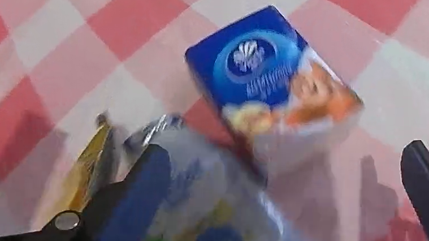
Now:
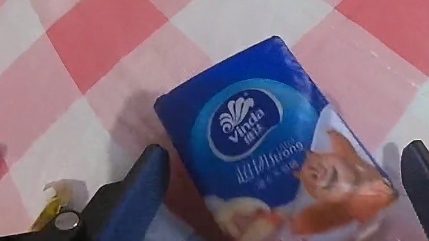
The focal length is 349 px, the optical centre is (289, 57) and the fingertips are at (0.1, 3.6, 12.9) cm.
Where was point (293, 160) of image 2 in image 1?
[285, 78]
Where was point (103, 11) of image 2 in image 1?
[136, 2]
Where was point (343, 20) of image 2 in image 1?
[322, 0]
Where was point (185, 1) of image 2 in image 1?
out of view
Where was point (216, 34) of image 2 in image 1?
[227, 13]
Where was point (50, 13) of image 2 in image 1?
[89, 7]
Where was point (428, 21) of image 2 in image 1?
out of view
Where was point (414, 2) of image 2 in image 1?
out of view
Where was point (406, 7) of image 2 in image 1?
out of view
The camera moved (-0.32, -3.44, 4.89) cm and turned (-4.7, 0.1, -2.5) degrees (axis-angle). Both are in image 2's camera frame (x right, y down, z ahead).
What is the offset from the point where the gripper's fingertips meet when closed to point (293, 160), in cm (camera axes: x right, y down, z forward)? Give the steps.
Match in image 1: (285, 78)
Lens distortion: small
Corrected for the turn = (285, 78) rotated by (4.7, -0.1, 2.5) degrees = (284, 49)
Disparity in y = 49 - 160 = -111 px
Pixels from centre = 49 - 57 = -8 px
Depth = (focal length * move down - pixels from centre * move ahead) / disparity = (349 * (-3.44) - (-8) * 4.89) / (-111) = (-1200.56 - (-39.12)) / (-111) = -1161.44 / (-111) = 10.5 cm
Right of the camera = (x - centre x) * depth / focal length = (293 - 289) * 10.5 / 349 = 0.1 cm
Down from the camera = (y - centre y) * depth / focal length = (160 - 57) * 10.5 / 349 = 3.1 cm
Offset = (right, down, depth) - fingertips = (0.1, 3.1, 10.5) - (0.1, 3.6, 12.9) = (0.0, -0.5, -2.4) cm
Between the fingers? maybe
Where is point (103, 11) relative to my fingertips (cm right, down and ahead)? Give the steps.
Match in image 1: (136, 2)
Lens distortion: large, but it has little effect on this depth
Corrected for the turn = (136, 2) rotated by (4.7, -0.1, 2.5) degrees = (136, -35)
Disparity in y = -35 - 11 = -46 px
Pixels from centre = -35 - 57 = -92 px
Depth = (focal length * move down - pixels from centre * move ahead) / disparity = (349 * (-3.44) - (-92) * 4.89) / (-46) = (-1200.56 - (-449.88)) / (-46) = -750.68 / (-46) = 16.3 cm
Right of the camera ≈ -9.7 cm
Down from the camera ≈ -2.4 cm
Offset = (right, down, depth) - fingertips = (-9.7, -2.4, 16.3) - (0.1, 3.6, 12.9) = (-9.8, -6.0, 3.4) cm
Between the fingers? no
